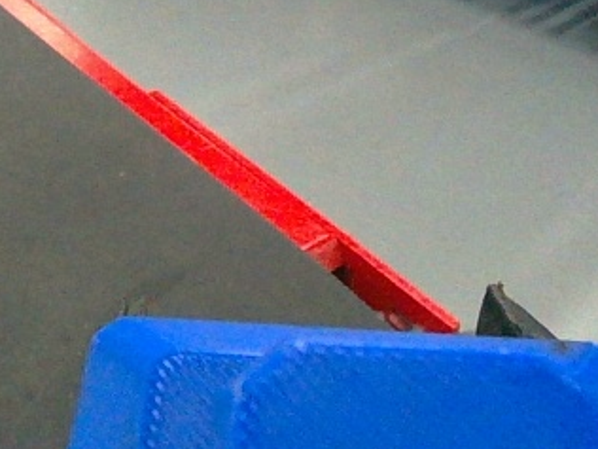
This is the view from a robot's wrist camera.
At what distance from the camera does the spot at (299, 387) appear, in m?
Depth: 0.067 metres.
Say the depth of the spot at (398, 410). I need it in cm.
Close to 6.7 centimetres.
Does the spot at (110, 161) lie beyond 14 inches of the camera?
Yes
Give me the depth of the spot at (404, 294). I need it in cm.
I'd estimate 49.7 centimetres.
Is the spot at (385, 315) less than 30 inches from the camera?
Yes
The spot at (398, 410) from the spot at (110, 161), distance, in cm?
Straight line: 51.8 centimetres.
